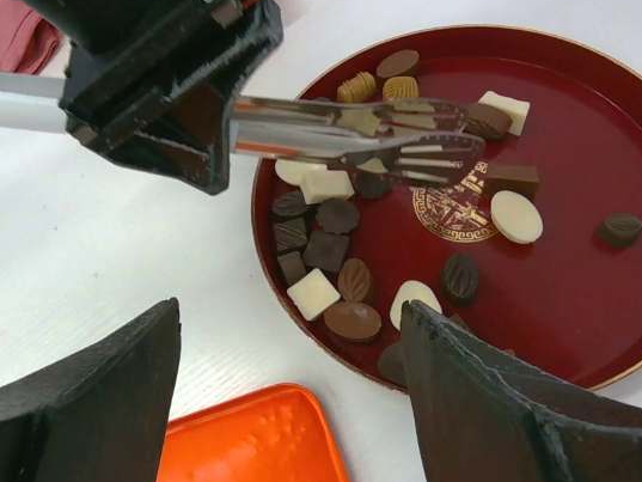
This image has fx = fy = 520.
> If this photo were cut into a left photo and a right photo, which one, right or left, would the round dark-red plate at (586,304) mostly be missing from?
left
> If the round dark-red plate at (586,304) swapped spots with whatever lies at the centre of the frame, would the round dark-red plate at (586,304) head right or left?
left
